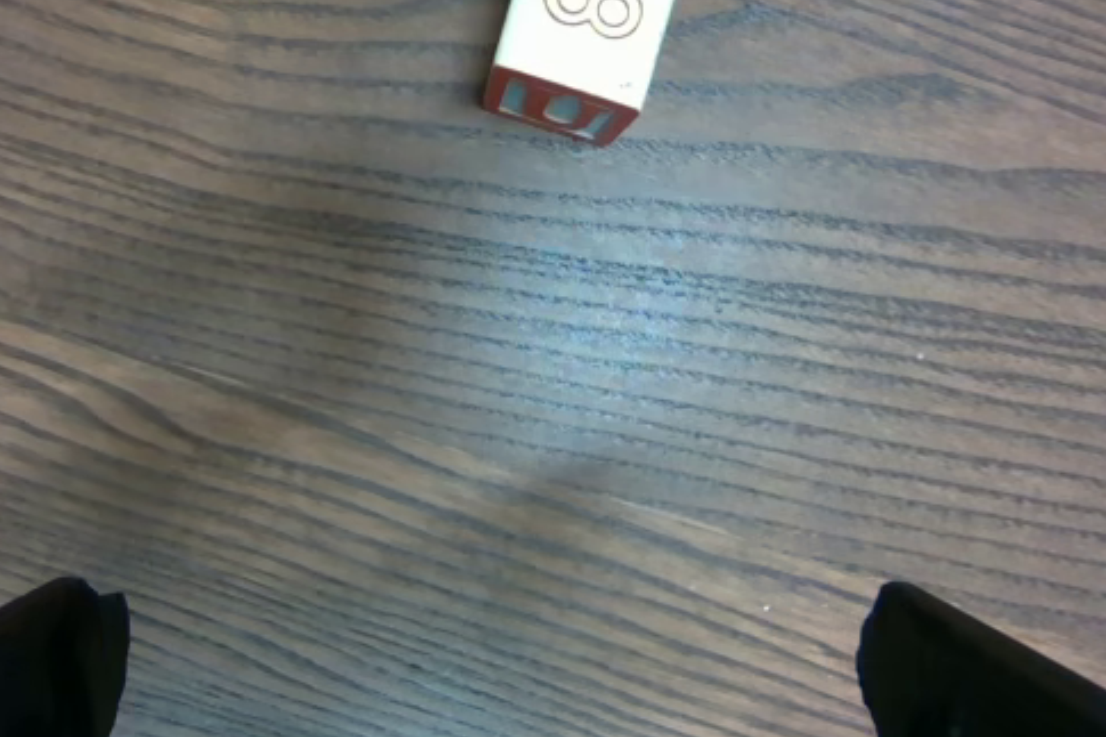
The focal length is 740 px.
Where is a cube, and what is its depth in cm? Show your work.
Location: (591, 3)
Edge pixels: (510, 12), (658, 56)
Apparent size = √((658 − 510)² + (56 − 12)²) = 154 px
Physical size ≈ 2.9 cm
Distance from the camera = focal length × physical size ÷ apparent size = 740 × 2.9 ÷ 154 = 13.9 cm
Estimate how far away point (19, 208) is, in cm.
16.5
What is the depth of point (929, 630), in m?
0.08
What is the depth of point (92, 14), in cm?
16.4
